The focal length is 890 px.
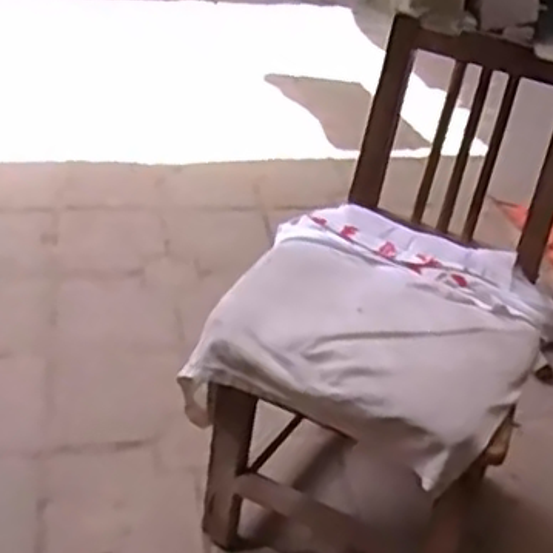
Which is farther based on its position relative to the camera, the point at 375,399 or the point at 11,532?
the point at 11,532

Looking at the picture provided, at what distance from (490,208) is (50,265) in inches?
32.47

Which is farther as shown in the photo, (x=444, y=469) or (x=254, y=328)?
(x=254, y=328)

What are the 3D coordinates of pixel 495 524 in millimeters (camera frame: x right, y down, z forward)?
(300, 338, 1244)

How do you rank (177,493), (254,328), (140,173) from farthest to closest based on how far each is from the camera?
1. (140,173)
2. (177,493)
3. (254,328)

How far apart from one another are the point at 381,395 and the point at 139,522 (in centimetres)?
41.1

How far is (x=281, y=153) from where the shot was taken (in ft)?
6.976

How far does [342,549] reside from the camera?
118.1cm

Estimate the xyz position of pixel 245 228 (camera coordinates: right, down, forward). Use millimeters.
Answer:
(-60, -94, 1735)

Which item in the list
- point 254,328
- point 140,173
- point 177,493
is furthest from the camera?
point 140,173

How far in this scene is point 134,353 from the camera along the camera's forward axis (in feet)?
4.831

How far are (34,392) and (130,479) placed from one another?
265mm

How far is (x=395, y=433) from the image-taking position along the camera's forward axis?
918mm

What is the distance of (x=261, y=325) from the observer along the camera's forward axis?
3.257 ft

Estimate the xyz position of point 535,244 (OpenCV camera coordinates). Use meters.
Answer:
(0.329, -0.041, 1.124)

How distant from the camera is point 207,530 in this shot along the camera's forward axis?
1.157m

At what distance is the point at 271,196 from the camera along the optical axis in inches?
78.56

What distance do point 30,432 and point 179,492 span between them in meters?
0.267

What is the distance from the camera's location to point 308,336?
0.975 meters

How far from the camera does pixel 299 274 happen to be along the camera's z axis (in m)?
1.073

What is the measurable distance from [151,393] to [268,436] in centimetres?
28.7

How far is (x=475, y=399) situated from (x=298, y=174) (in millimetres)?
1212

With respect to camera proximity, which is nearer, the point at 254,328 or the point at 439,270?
the point at 254,328
